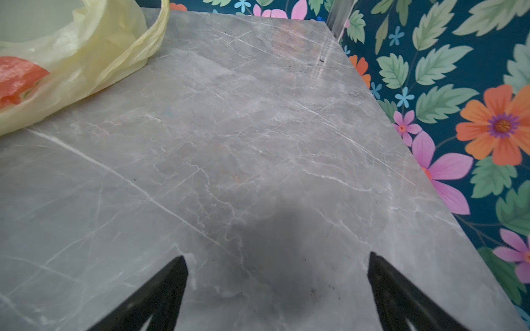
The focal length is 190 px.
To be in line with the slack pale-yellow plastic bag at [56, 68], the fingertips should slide 19 cm left.
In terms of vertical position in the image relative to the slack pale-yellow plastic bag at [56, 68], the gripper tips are further down.
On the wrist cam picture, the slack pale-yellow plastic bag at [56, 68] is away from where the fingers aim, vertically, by 8 cm up.
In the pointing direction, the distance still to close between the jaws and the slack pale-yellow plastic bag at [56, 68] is 11 cm.
